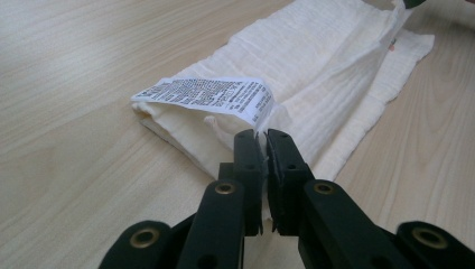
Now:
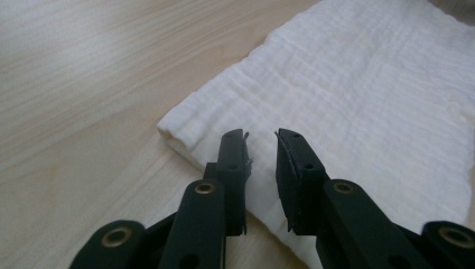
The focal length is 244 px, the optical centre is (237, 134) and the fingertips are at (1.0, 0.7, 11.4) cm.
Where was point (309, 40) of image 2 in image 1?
[264, 41]
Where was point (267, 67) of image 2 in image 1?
[225, 62]
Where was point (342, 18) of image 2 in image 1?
[295, 23]
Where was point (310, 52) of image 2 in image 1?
[264, 49]
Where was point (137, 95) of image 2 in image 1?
[121, 91]
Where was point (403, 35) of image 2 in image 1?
[352, 36]
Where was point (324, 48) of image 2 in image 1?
[276, 47]
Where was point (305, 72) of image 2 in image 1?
[258, 65]
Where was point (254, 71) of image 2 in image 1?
[214, 64]
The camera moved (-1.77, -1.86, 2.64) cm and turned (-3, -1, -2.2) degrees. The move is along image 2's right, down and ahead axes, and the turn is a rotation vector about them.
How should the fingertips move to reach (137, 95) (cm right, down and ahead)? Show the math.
Same point in image 1: (121, 91)
Lens distortion: small
With the camera's turn undone = (121, 91) rotated by (3, 1, 2.2) degrees = (127, 74)
Disparity in y = 74 − 95 = -21 px
Pixels from centre = 74 − 134 = -60 px
Depth = (focal length × move down − pixels from centre × move ahead) / disparity = (244 × (-1.86) − (-60) × 2.64) / (-21) = (-453.84 − (-158.4)) / (-21) = -295.44 / (-21) = 14.1 cm
Right of the camera = (x − centre x) × depth / focal length = (137 − 237) × 14.1 / 244 = -5.8 cm
Down from the camera = (y − centre y) × depth / focal length = (95 − 134) × 14.1 / 244 = -2.3 cm
Offset = (right, down, depth) − fingertips = (-5.8, -2.3, 14.1) − (1.0, 0.7, 11.4) = (-6.8, -3.0, 2.7) cm
Between the fingers? no
